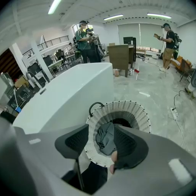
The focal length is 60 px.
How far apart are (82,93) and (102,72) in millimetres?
255

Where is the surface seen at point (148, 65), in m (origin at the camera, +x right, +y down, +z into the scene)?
(2.132, -1.394, 1.740)

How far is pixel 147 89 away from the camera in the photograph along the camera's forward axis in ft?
3.066

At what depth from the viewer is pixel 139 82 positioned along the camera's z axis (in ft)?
3.677

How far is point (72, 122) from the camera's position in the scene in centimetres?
35.0

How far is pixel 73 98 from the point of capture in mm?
324

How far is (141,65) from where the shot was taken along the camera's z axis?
1.799 metres

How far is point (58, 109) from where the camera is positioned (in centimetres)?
26.4

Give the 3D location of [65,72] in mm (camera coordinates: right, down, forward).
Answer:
(-510, -401, 804)

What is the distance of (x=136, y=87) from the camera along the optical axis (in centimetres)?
103.4

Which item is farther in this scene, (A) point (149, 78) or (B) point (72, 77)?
(A) point (149, 78)

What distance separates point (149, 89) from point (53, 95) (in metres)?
1.708

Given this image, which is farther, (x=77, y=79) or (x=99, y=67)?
(x=77, y=79)

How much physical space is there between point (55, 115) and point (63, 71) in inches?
122.21

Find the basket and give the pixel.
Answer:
(131, 109)

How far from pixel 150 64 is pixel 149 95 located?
2187 mm

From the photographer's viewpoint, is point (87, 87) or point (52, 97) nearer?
point (87, 87)

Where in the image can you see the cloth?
(107, 141)

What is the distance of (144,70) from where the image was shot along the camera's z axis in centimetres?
148.2
